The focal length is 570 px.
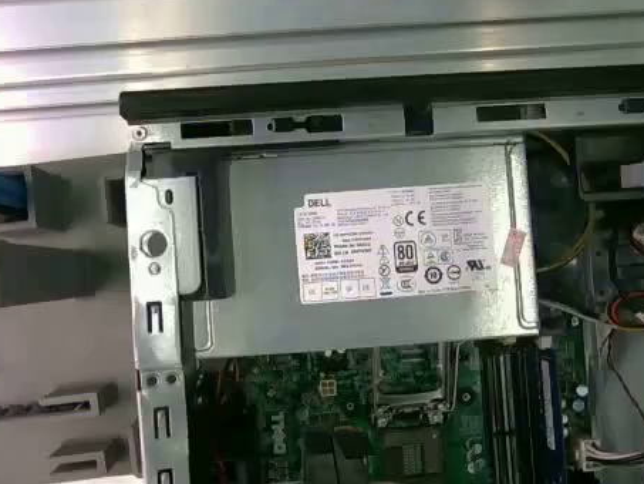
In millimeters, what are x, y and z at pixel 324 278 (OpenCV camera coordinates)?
(1, 14, 220)

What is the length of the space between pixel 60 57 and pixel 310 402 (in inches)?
11.15

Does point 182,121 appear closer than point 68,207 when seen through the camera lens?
Yes

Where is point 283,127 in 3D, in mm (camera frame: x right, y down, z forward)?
(-14, -43, 210)

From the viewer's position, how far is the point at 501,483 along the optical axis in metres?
0.359

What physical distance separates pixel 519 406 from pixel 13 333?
1.072 feet

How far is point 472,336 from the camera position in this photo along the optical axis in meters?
0.224

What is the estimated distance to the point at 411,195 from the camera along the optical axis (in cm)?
22.4

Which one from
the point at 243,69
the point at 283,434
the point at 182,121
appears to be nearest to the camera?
the point at 182,121

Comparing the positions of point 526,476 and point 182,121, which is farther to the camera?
point 526,476

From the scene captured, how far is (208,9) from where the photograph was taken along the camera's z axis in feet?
1.251

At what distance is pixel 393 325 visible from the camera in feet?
0.727

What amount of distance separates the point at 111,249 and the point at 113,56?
132 mm

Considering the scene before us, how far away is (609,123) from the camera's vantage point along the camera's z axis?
8.69 inches

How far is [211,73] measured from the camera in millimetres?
380

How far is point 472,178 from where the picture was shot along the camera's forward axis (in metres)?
0.225

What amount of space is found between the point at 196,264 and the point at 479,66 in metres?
0.276

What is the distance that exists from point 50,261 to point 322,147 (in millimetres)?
166

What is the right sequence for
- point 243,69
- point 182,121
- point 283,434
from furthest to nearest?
1. point 243,69
2. point 283,434
3. point 182,121

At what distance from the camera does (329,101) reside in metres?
0.213

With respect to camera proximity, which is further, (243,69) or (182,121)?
(243,69)

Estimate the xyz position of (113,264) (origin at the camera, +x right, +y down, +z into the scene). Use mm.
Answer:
(-136, 14, 363)

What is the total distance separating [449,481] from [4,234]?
326mm
